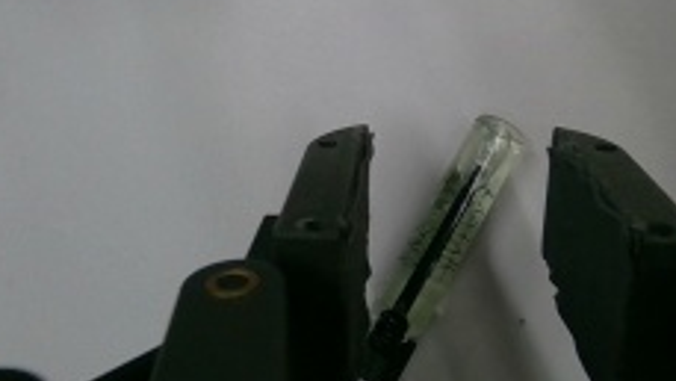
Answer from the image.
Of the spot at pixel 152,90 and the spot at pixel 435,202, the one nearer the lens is the spot at pixel 435,202.
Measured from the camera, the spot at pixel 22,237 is 136 millimetres away.
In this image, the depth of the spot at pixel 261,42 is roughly 137 millimetres.
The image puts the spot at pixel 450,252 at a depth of 117 millimetres.
